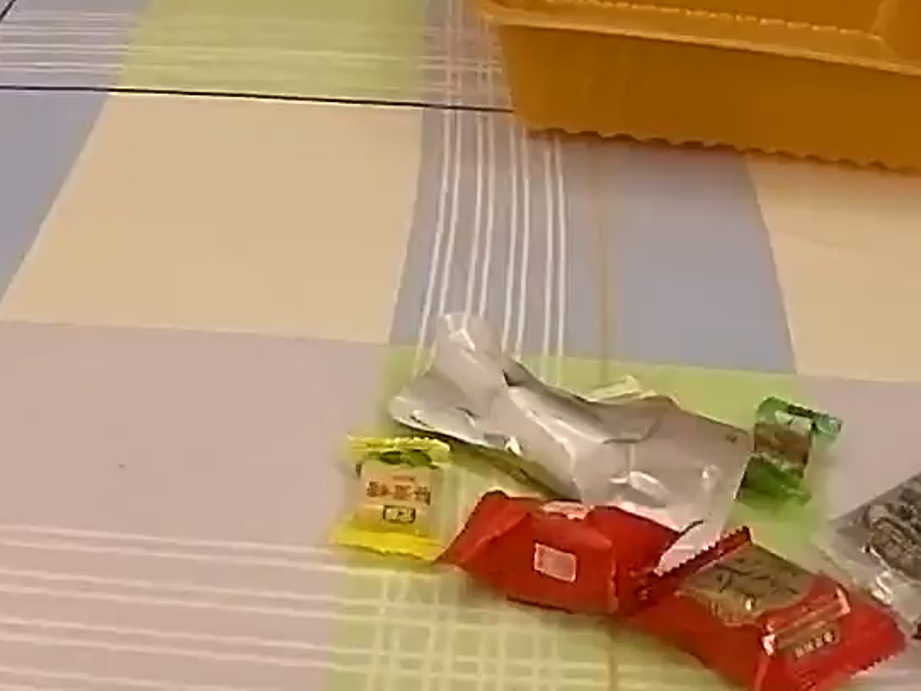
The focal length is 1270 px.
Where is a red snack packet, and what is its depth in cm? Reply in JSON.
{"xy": [783, 628], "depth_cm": 32.5}
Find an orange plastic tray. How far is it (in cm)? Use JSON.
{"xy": [792, 60], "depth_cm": 50.7}
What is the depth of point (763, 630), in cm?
32.4
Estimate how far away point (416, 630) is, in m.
0.355
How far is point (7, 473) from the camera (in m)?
0.379
